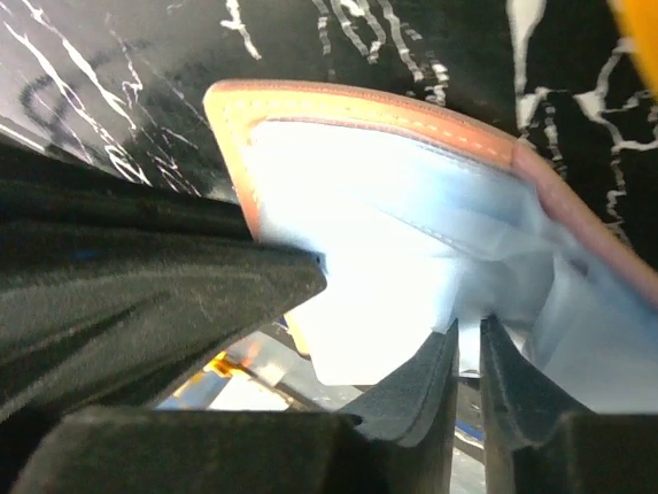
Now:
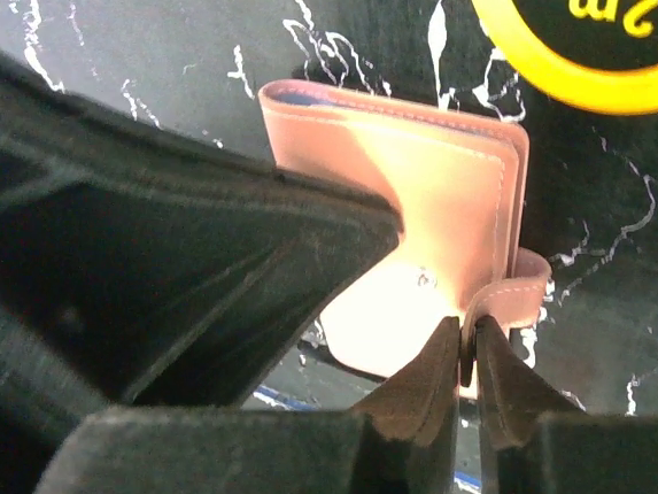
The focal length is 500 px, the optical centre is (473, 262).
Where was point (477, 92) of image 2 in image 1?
[583, 100]
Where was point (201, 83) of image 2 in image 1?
[190, 31]
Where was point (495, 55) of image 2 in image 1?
[626, 48]
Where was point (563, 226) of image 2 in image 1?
out of view
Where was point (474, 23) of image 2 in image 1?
out of view
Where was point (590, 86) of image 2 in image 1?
out of view
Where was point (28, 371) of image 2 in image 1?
out of view
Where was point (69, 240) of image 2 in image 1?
out of view
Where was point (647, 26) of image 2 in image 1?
out of view
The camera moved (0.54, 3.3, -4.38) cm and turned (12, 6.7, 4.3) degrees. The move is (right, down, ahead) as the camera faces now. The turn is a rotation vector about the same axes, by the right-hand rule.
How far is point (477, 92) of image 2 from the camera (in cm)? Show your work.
Match in image 1: (583, 100)
Lens distortion: small
Corrected for the turn = (583, 100) rotated by (-12, -6.7, -4.3) degrees = (512, 207)
Parallax in y = 207 - 92 = 115 px
Pixels from centre = 207 - 262 = -55 px
Depth = (focal length * move down - pixels from centre * move ahead) / parallax = (500 * 3.3 - (-55) * (-4.38)) / 115 = (1650 - 240.9) / 115 = 1409.1 / 115 = 12.3 cm
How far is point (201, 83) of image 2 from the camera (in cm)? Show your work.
Match in image 1: (190, 31)
Lens distortion: small
Corrected for the turn = (190, 31) rotated by (-12, -6.7, -4.3) degrees = (117, 160)
Parallax in x = 117 - 201 = -84 px
Pixels from centre = 117 - 473 = -356 px
Depth = (focal length * move right - pixels from centre * move ahead) / parallax = (500 * 0.54 - (-356) * (-4.38)) / (-84) = (270 - 1559.28) / (-84) = -1289.28 / (-84) = 15.3 cm
